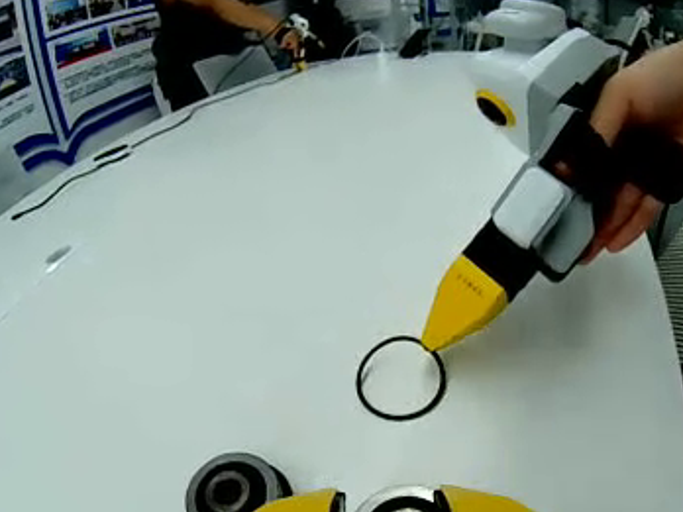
the spot at (30, 350) depth (from camera): 27.9 cm
real distance the spot at (103, 216) to the spot at (558, 50): 54.9 cm
excess range of the spot at (103, 216) relative to the spot at (438, 312): 31.6 cm
dist the spot at (509, 242) to the spot at (103, 42): 261.0 cm
Euclidean the spot at (438, 312)–the spot at (338, 259): 12.7 cm
